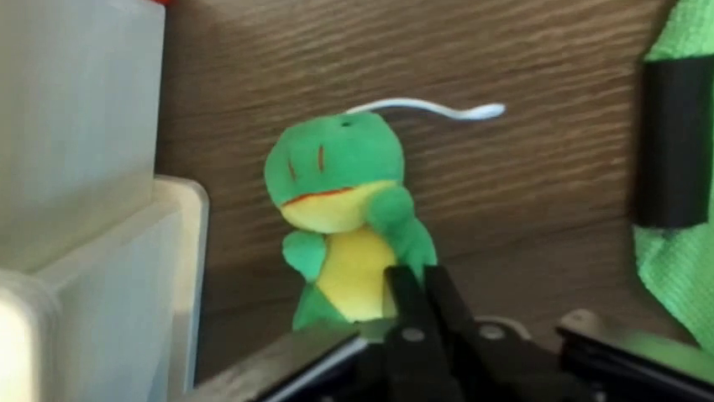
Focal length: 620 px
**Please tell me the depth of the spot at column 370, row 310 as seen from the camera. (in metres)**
Roughly 0.165 metres.

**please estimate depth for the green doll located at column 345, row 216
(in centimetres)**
Roughly 17.1 centimetres.

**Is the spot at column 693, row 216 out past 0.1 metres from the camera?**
Yep.

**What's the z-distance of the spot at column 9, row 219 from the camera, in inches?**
Roughly 4.6 inches.

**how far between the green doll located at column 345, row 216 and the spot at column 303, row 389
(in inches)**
Roughly 2.8 inches.

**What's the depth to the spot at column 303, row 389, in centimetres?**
Roughly 10.6 centimetres.

